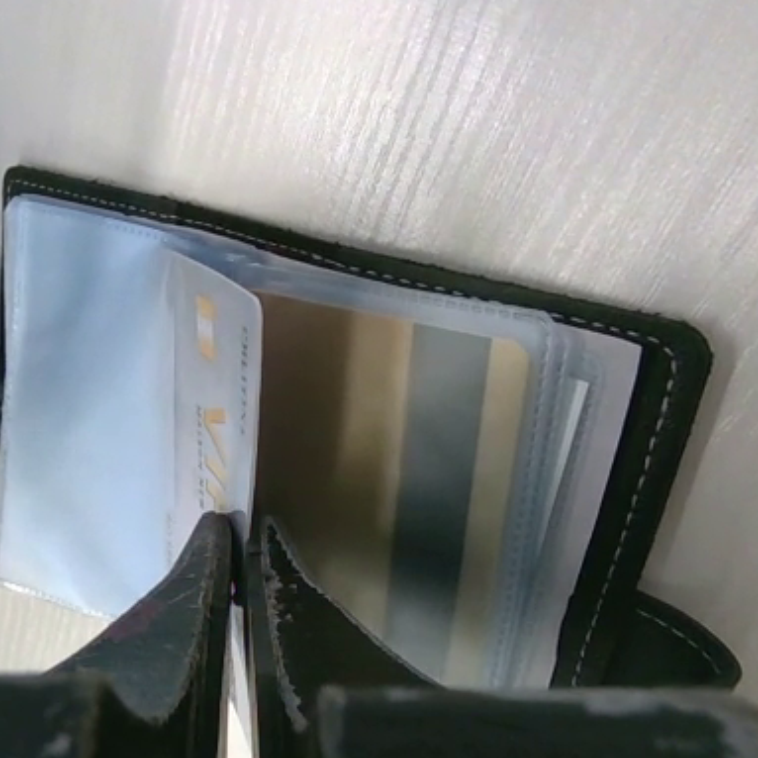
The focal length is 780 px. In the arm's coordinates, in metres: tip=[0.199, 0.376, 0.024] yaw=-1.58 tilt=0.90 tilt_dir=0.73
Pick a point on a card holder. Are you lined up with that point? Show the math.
Card holder: at (618, 634)
Spot straight below the gripper: (290, 507)
Error right in the image ≈ 0.065 m
Error up in the image ≈ -0.004 m
Image right, in the arm's axes = (cos(yaw), sin(yaw)) = (cos(-1.58), sin(-1.58)) = (-0.009, -1.000)
Image up, in the arm's axes = (-sin(yaw), cos(yaw)) = (1.000, -0.009)
Move = error right × image right + error up × image up = 0.065 × (-0.009, -1.000) + (-0.004) × (1.000, -0.009) = (-0.005, -0.065) m
Goal = tip + move = (0.199, 0.376) + (-0.005, -0.065) = (0.194, 0.311) m
Distance to move = √((-0.005)² + (-0.065)²) = 0.065 m
Lined up (within 0.02 m)? 0.065 ≥ 0.02, so no
